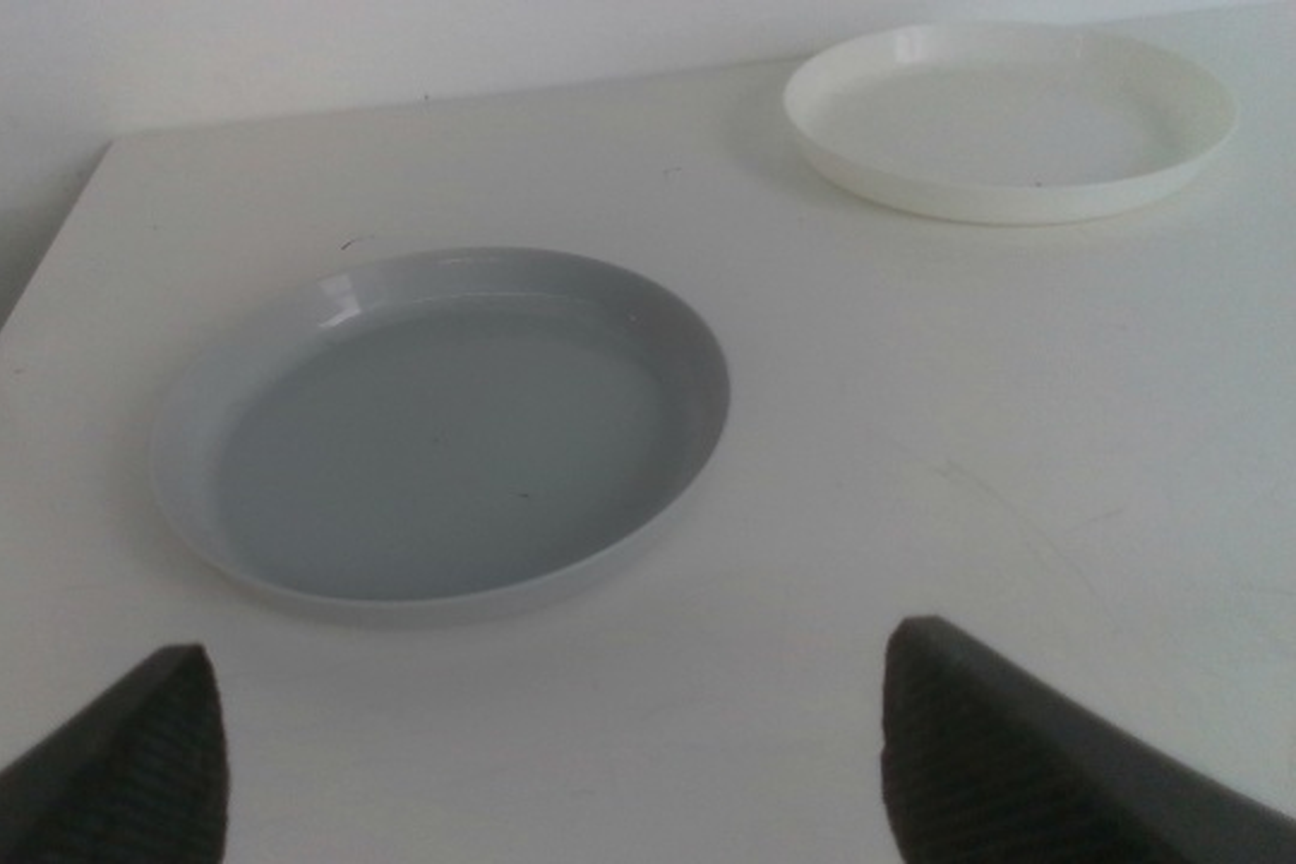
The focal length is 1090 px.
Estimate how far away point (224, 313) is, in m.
0.459
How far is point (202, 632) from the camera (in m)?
0.319
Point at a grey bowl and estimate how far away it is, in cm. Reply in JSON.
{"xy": [445, 430], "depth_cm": 37.9}
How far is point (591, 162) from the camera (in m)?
0.534
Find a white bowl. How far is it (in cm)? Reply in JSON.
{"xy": [1009, 121], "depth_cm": 52.5}
